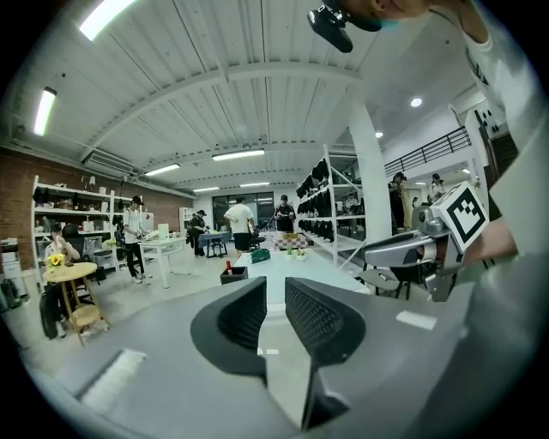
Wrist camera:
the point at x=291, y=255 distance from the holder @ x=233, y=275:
0.52 m
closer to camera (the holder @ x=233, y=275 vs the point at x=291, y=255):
the holder @ x=233, y=275
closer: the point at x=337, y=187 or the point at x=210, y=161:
the point at x=337, y=187
